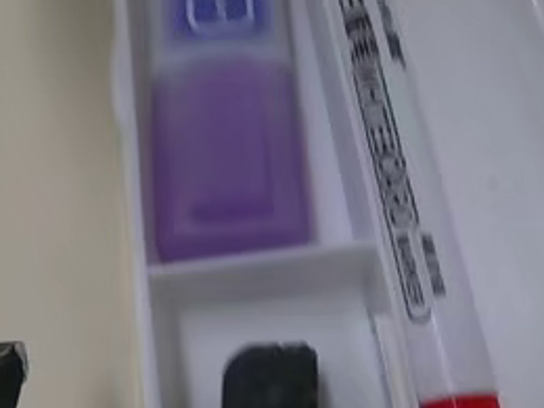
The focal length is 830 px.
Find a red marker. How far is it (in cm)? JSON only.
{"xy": [438, 314], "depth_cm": 13.9}
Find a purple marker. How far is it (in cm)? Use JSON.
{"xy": [229, 149], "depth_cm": 14.5}
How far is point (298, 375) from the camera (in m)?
0.13
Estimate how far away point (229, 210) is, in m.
0.14
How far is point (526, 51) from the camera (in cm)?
16.1
